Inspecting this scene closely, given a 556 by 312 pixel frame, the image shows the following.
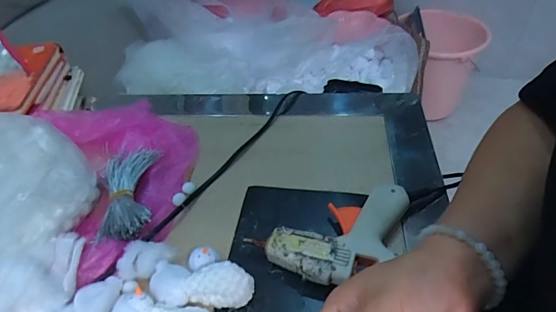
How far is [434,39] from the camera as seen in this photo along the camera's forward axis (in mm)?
1517

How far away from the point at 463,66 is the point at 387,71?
0.650 metres

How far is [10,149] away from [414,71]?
0.668m

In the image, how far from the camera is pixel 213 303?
317mm

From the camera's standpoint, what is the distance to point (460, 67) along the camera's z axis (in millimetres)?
1326

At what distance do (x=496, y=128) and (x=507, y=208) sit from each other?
98 mm

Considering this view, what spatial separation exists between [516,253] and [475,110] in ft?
4.513

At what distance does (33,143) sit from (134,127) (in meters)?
0.116

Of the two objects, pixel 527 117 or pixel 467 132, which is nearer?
pixel 527 117

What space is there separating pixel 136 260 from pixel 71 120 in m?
0.230

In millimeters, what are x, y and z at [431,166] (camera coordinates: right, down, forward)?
(162, 11, 419)

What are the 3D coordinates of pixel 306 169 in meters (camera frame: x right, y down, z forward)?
(0.031, 0.015, 0.429)

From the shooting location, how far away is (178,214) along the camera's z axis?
1.280 feet

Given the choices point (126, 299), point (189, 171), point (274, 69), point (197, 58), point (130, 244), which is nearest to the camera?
point (126, 299)

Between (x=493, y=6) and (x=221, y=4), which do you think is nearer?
(x=221, y=4)

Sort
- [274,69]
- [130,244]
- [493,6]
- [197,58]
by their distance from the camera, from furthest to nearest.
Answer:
[493,6] → [274,69] → [197,58] → [130,244]

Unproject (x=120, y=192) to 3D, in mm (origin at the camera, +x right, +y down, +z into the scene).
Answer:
(-156, 36, 392)

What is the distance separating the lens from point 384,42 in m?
0.846

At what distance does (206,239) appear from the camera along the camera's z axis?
380 millimetres

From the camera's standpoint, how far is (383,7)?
3.741 feet

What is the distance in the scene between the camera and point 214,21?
2.490 ft

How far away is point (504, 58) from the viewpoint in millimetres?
1470

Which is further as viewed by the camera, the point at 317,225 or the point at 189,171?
the point at 189,171
